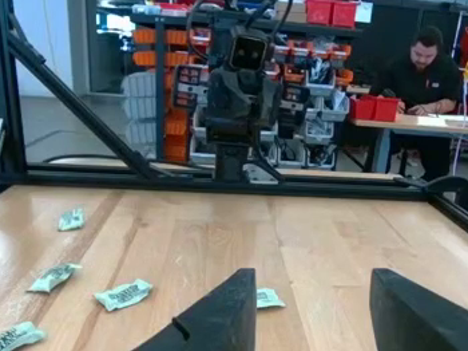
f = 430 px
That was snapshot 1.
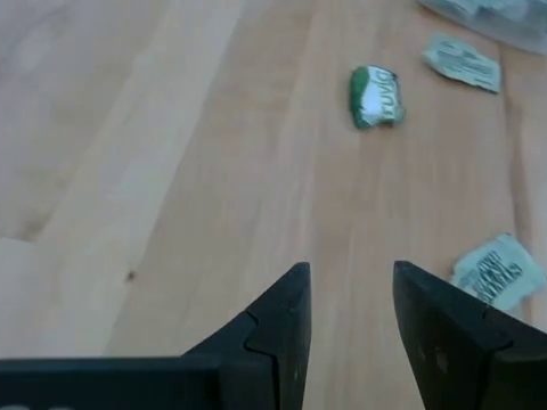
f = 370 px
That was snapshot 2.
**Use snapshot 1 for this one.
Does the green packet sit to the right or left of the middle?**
Left.

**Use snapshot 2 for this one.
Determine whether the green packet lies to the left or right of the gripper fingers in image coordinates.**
Right.

